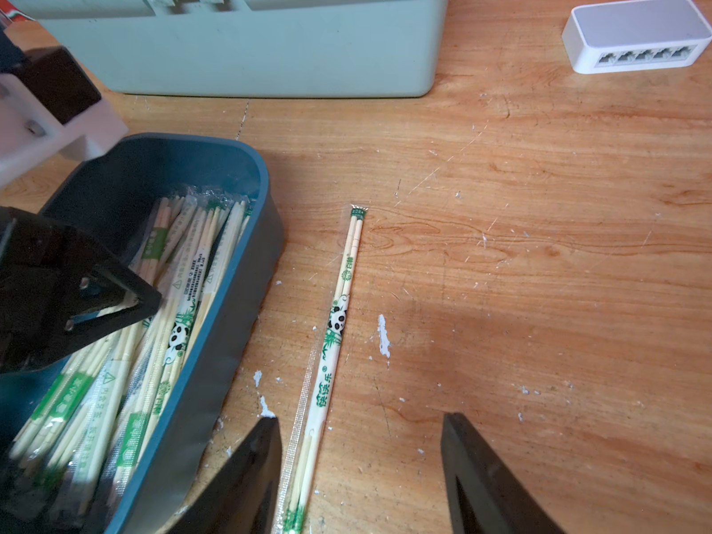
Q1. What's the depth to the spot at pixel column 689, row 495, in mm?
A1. 154 millimeters or so.

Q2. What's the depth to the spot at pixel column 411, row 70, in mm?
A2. 273 millimeters or so.

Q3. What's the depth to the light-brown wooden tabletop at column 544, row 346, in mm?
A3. 192 millimeters or so.

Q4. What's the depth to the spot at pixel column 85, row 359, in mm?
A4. 224 millimeters or so.

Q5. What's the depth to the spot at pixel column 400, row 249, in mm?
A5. 236 millimeters or so.

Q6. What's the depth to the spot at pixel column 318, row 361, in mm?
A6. 208 millimeters or so.

